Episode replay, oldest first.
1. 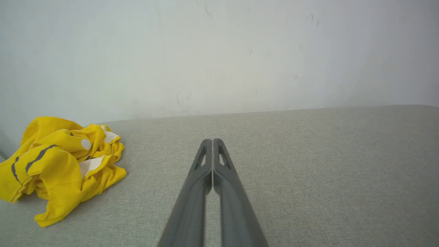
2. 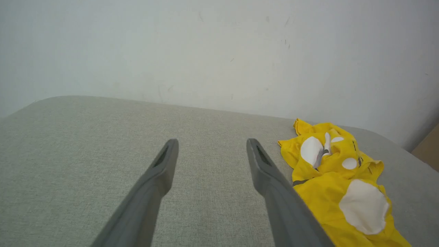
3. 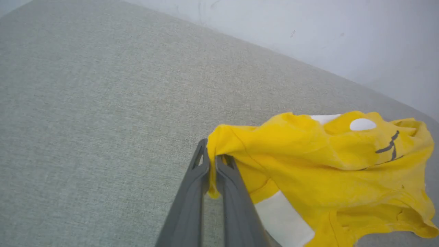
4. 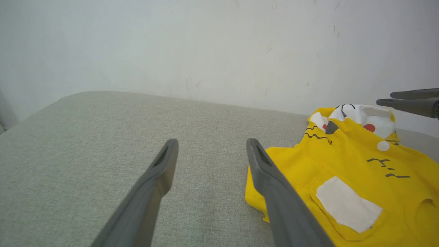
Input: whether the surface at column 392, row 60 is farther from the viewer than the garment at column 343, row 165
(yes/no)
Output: Yes
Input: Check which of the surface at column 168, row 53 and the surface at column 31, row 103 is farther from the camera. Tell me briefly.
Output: The surface at column 31, row 103 is further away.
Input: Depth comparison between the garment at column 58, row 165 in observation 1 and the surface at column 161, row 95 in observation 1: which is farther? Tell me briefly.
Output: The surface at column 161, row 95 in observation 1 lies farther out.
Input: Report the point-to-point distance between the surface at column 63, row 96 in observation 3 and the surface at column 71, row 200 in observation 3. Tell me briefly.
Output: Roughly 0.110 meters in a straight line.
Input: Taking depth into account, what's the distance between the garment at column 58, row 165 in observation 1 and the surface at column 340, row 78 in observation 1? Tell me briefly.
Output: I'd say 0.749 meters.
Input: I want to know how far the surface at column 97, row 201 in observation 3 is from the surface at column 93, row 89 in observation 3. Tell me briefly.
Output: They're about 0.120 meters apart.
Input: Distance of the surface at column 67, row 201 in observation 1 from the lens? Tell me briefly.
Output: 0.212 meters from the camera.
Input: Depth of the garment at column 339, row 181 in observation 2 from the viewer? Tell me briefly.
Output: 0.222 meters from the camera.
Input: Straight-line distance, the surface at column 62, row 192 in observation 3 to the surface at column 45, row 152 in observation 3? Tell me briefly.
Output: Roughly 0.041 meters.
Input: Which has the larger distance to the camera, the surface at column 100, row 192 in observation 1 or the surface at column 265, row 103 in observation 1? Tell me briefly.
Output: Probably the surface at column 265, row 103 in observation 1.
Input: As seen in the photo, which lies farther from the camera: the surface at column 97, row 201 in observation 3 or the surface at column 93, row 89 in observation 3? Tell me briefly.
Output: That would be the surface at column 93, row 89 in observation 3.
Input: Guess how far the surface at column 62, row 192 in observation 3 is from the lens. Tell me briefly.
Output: It's about 0.132 meters away.
